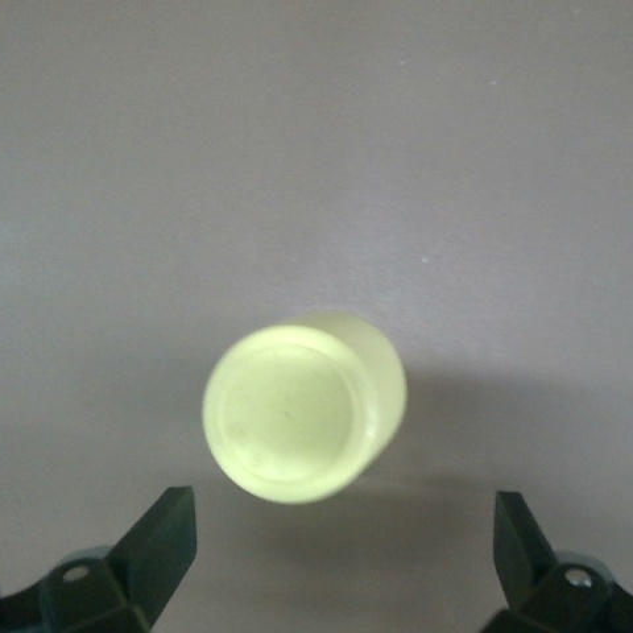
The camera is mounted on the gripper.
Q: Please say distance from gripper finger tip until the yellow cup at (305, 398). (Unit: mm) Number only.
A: 39
